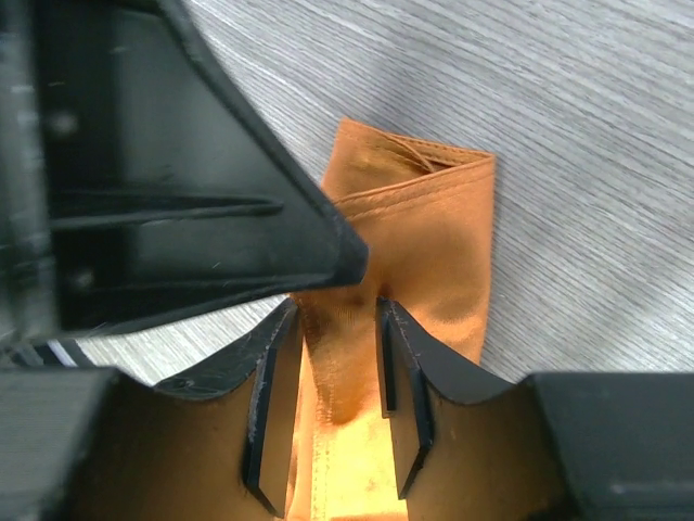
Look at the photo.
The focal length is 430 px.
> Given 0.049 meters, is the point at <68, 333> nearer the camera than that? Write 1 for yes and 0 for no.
0
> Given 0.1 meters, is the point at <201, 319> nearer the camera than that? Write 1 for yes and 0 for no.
0
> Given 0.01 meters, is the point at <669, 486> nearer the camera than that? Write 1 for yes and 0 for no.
0
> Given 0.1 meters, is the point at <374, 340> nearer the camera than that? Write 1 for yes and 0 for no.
0
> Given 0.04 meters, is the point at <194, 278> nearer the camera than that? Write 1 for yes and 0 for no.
0
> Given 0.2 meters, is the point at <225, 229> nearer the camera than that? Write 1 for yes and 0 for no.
1
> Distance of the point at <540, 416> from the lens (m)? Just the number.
0.037
